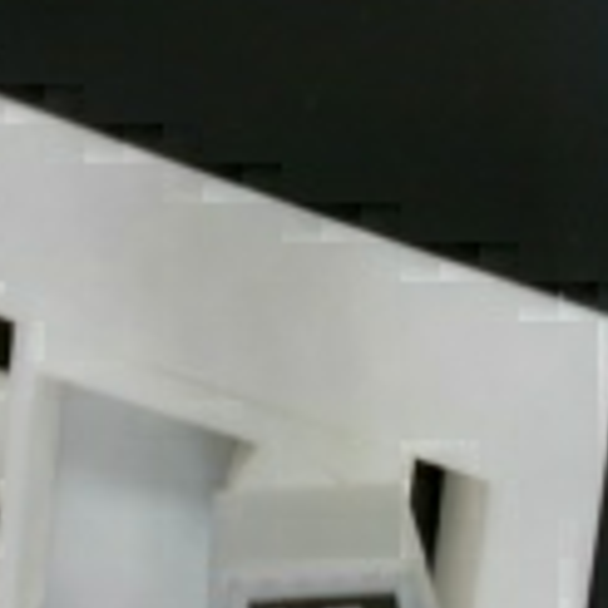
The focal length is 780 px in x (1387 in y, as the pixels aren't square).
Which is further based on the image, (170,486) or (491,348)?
(170,486)

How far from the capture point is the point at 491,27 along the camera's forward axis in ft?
0.528

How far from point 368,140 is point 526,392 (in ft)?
0.146

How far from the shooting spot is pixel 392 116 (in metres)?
0.161

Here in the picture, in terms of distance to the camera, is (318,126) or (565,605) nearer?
(565,605)

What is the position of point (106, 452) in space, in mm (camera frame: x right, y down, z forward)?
(-40, 17, 157)

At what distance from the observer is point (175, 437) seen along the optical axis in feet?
0.519

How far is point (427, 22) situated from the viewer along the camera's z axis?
0.160m

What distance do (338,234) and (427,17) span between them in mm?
42

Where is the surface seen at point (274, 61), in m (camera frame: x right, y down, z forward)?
(-0.006, -0.027, 0.159)

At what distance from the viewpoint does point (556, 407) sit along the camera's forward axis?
0.137 m

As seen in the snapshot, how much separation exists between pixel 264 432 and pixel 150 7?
0.056 meters

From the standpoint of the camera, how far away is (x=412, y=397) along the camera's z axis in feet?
0.443

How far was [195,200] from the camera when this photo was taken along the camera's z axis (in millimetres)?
130

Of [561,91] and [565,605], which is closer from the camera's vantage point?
[565,605]

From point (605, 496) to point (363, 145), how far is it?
0.067 m

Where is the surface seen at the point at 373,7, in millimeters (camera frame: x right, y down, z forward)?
(14, -33, 159)

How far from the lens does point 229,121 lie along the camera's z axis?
0.159 meters

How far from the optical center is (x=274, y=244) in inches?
5.19

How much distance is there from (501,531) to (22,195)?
0.088 m

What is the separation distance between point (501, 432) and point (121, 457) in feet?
0.246
